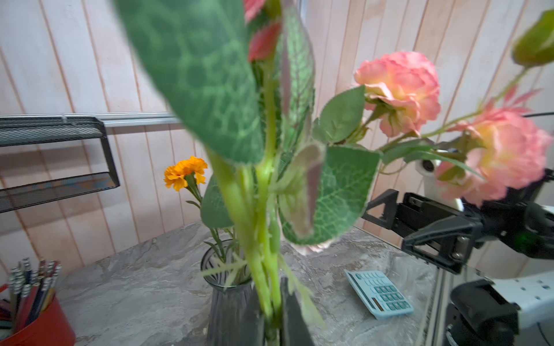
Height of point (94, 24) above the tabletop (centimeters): 55.1
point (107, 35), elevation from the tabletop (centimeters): 53.5
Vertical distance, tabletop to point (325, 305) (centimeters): 0.0
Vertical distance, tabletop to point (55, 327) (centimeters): 7.3
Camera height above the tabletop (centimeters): 45.8
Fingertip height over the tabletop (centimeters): 37.3
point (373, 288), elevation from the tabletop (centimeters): 2.7
